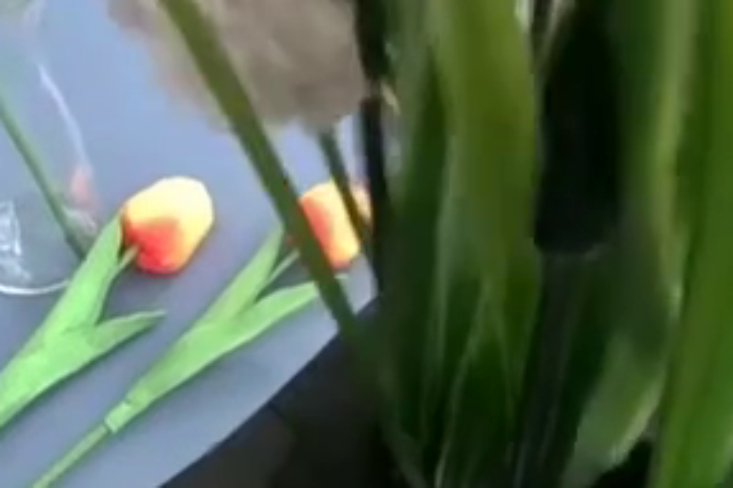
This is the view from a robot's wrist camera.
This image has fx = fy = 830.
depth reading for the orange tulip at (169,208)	0.345 m
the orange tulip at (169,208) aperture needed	0.039 m
